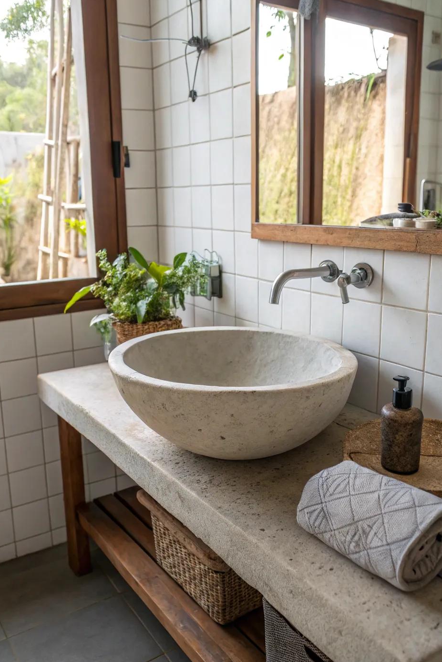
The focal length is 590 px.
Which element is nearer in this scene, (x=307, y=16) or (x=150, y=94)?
(x=307, y=16)

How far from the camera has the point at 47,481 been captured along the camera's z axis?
2.12 metres

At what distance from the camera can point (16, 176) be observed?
85.2 inches

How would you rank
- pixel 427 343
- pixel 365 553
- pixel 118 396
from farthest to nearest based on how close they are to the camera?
pixel 118 396 → pixel 427 343 → pixel 365 553

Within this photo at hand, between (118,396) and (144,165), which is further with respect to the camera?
(144,165)

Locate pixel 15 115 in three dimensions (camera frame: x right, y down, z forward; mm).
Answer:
(-719, -753, 2063)

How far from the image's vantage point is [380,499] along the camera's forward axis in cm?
79

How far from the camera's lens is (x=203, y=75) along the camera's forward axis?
6.03ft

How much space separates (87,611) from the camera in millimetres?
1836

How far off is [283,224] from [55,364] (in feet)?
3.22

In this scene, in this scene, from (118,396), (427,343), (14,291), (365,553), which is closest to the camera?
(365,553)

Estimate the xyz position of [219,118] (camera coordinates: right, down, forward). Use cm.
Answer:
(-1, -64, 180)

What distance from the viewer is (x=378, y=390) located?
4.51ft

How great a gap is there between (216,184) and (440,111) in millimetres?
835

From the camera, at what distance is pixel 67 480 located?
6.48ft

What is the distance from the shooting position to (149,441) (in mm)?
1266

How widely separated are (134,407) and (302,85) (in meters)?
0.92

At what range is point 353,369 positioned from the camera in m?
1.14

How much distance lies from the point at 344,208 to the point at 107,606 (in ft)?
4.63

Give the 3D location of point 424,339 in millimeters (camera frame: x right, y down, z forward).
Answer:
(431, 18, 1248)

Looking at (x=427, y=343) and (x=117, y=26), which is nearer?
(x=427, y=343)

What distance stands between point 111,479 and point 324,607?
5.32ft

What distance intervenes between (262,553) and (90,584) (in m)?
1.32
